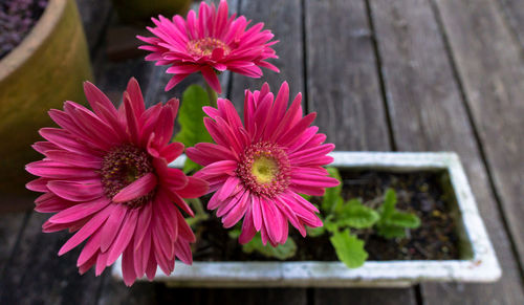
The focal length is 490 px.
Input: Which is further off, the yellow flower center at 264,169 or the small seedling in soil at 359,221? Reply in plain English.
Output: It would be the small seedling in soil.
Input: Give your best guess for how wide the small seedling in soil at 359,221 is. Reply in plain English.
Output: I'd say 9.2 centimetres.
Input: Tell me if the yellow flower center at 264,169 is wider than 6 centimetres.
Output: no
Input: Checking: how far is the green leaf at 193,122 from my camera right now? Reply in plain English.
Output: Maybe 37.3 centimetres.
